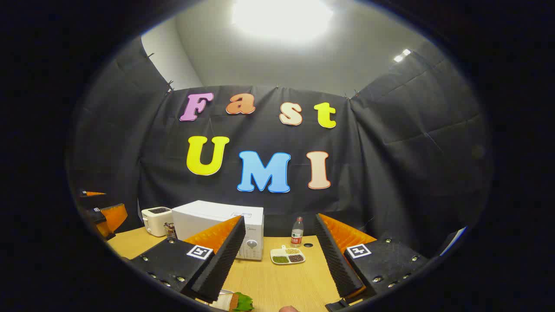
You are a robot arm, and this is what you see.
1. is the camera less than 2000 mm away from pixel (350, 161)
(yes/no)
Yes.
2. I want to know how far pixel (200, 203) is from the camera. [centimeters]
The depth is 68.4 cm.
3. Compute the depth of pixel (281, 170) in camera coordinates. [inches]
About 36.6 in.
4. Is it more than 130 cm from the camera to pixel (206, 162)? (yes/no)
No.
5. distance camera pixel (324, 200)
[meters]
Around 0.893 m.
